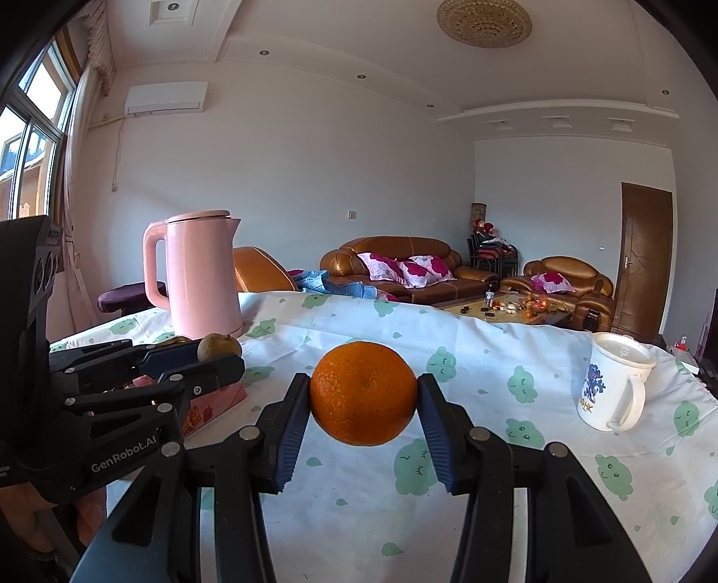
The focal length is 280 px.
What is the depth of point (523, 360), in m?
0.339
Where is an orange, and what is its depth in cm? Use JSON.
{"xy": [362, 387], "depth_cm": 10.2}
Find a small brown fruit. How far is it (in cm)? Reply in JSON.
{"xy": [215, 345], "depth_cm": 15.0}
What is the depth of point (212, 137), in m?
1.903
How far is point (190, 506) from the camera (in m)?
0.049
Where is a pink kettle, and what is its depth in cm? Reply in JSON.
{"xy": [203, 302], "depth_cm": 40.2}
